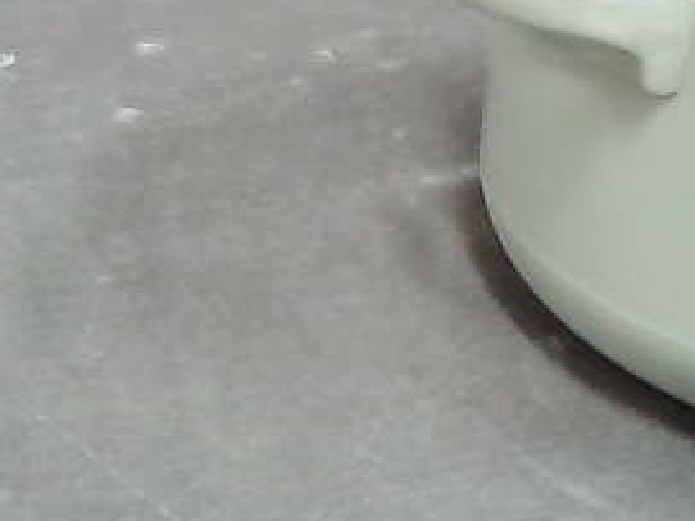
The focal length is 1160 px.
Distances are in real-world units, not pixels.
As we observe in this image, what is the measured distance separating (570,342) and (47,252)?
6.88 inches

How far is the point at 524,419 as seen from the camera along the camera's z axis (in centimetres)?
31.4

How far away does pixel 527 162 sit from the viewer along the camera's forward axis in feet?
1.032

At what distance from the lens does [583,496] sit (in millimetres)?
288

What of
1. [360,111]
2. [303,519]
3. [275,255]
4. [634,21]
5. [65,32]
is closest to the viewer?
[634,21]

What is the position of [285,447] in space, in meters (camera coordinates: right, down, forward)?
(-0.016, 0.050, 0.306)

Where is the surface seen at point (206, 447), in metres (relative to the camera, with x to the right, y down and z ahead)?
(-0.037, 0.050, 0.306)

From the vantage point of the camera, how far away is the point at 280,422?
0.315m

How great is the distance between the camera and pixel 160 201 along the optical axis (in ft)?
1.379

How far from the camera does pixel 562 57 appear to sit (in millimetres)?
282

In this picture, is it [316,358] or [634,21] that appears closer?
[634,21]

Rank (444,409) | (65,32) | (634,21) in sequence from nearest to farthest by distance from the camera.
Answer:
1. (634,21)
2. (444,409)
3. (65,32)

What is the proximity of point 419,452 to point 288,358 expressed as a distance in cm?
5.6

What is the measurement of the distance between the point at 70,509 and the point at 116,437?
2.8cm

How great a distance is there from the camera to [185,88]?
506mm

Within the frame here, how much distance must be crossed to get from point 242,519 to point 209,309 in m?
0.094

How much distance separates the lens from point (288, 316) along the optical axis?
358mm

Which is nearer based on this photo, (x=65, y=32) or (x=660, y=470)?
(x=660, y=470)

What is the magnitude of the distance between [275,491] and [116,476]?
0.136 ft

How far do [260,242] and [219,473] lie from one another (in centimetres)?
11.7

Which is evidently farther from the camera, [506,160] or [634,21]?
[506,160]

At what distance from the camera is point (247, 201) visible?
42.2 cm

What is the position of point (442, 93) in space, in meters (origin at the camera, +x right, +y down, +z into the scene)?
(0.040, -0.071, 0.501)
